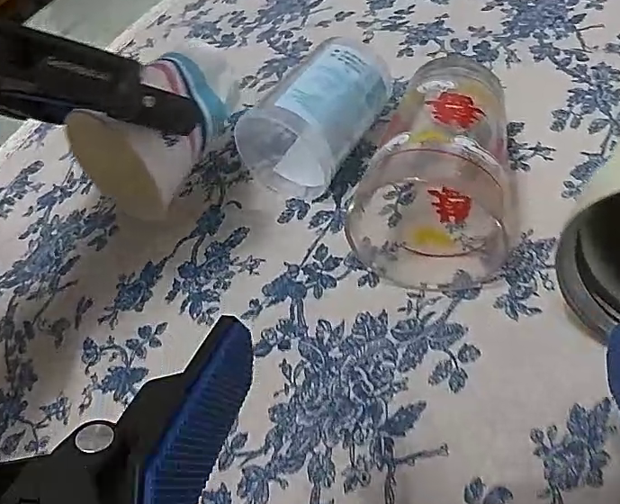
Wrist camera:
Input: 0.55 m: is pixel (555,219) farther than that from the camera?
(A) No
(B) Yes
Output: A
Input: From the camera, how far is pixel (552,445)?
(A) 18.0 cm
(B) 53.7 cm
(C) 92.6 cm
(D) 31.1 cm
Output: A
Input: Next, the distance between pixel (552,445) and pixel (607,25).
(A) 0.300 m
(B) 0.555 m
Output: A
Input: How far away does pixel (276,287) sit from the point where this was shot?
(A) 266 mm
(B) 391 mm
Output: A
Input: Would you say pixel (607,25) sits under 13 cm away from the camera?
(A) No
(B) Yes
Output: A
